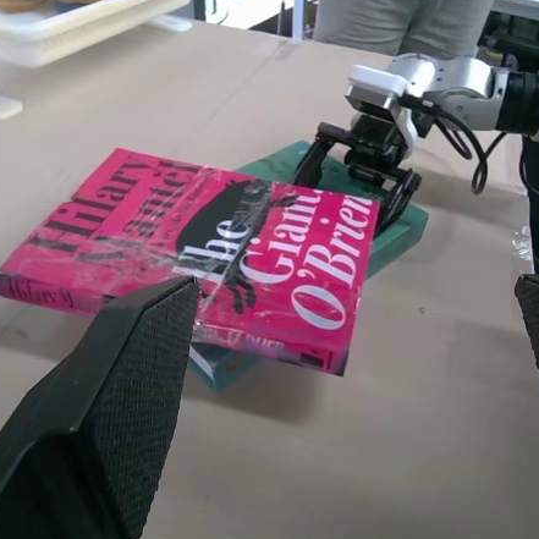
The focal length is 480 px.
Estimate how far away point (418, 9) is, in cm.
97.6
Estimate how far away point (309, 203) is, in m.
0.352
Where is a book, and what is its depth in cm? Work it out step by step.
Position in the image: (278, 253)
Edges: (51, 216), (360, 288)
Apparent span = sqrt((360 - 51)^2 + (288 - 216)^2) = 317 px
True span ≈ 21.1 cm
Distance = focal length * true span / apparent span = 480 * 21.1 / 317 = 31.9 cm
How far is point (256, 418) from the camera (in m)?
0.301
